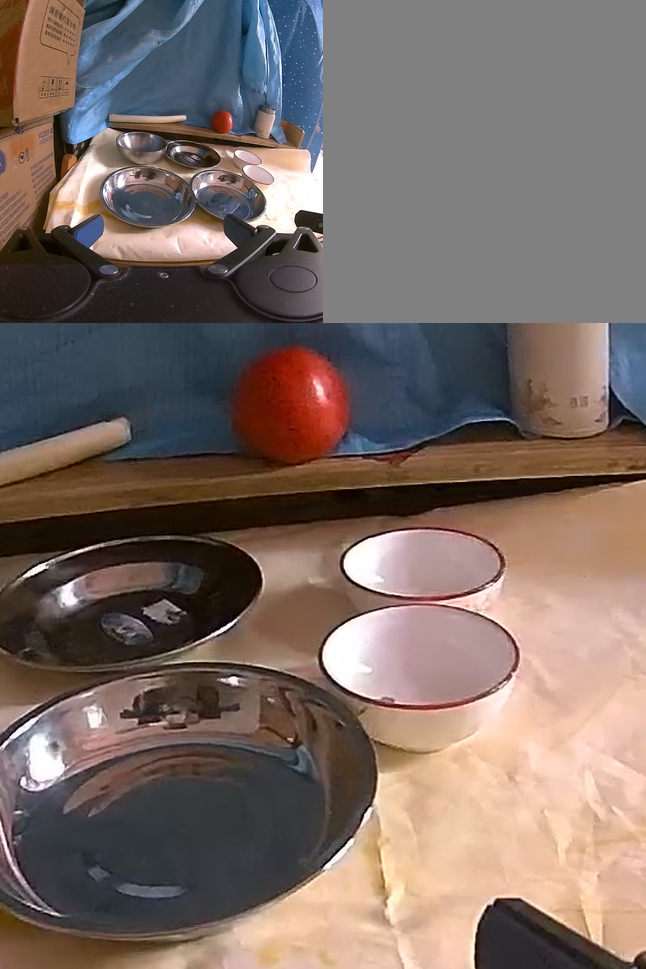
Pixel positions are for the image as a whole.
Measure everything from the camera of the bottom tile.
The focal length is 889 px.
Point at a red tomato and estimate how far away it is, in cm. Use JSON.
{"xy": [288, 403], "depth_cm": 48.8}
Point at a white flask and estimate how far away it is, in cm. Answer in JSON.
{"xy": [557, 346], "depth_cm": 47.1}
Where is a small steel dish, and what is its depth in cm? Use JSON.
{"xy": [122, 600], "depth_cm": 53.2}
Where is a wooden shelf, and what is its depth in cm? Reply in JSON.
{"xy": [310, 477], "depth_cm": 50.5}
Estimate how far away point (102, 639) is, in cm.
49.5
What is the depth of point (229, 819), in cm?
34.3
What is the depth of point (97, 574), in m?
0.540
